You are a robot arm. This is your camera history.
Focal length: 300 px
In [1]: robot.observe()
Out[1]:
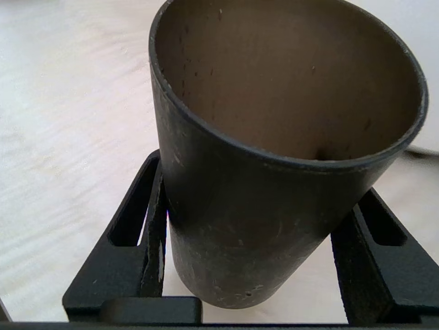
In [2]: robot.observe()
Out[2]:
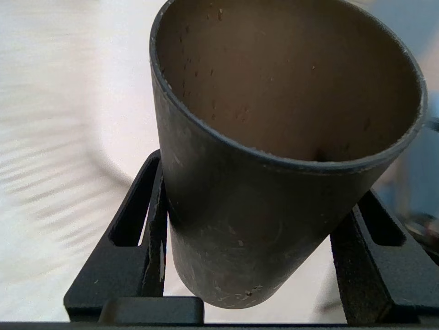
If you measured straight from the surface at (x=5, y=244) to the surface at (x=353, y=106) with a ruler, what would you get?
Roughly 32.8 centimetres.

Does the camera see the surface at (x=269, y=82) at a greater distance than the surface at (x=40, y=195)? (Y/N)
N.

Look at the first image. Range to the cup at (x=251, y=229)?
Roughly 10.3 centimetres.

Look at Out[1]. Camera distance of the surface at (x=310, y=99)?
Roughly 15.2 centimetres.

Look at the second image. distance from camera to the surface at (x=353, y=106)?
Roughly 13.0 centimetres.

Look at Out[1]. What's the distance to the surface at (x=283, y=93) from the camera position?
Roughly 16.0 centimetres.

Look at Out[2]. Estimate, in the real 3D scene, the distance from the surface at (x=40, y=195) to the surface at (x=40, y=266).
Roughly 9.3 centimetres.

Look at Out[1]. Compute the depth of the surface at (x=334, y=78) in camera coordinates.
Roughly 13.9 centimetres.

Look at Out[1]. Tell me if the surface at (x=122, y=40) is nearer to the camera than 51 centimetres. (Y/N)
Y.

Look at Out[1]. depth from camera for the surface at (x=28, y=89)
Roughly 30.1 centimetres.

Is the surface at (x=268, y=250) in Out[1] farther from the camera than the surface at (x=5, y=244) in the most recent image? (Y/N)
N.

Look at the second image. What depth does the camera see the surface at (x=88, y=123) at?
Roughly 45.3 centimetres.

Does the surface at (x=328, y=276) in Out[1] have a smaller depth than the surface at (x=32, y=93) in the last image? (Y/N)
Y.

